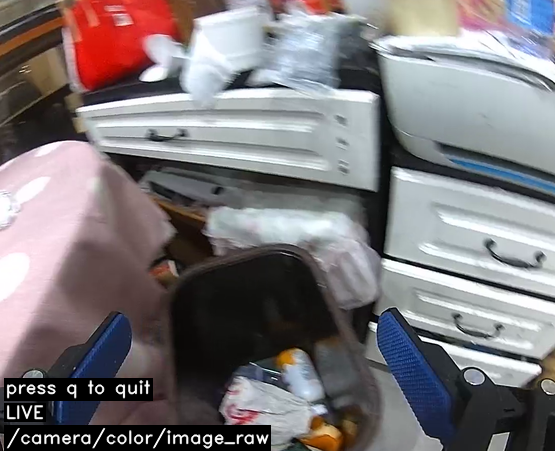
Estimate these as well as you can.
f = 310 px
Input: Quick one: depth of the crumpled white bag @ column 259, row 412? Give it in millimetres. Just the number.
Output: 407
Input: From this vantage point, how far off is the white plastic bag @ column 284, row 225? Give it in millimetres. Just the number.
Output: 554
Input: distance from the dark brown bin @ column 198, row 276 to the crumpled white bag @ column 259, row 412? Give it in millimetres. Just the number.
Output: 228
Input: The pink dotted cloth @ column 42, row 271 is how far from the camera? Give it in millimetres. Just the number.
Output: 209
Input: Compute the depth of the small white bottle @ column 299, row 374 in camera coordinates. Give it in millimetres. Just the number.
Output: 516
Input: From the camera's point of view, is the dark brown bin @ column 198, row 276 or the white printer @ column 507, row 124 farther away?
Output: dark brown bin
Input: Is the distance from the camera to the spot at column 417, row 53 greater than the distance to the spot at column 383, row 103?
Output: no
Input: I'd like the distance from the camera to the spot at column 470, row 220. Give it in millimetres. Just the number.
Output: 393
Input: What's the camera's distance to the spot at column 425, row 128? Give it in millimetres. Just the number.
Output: 327
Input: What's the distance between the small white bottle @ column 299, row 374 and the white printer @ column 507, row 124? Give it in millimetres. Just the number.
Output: 503
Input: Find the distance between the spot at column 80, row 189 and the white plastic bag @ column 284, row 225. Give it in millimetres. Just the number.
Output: 348
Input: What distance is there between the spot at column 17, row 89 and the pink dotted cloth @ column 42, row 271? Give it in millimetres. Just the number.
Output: 1733
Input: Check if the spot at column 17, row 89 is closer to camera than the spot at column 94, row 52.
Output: no
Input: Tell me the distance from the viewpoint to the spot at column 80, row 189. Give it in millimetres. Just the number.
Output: 308
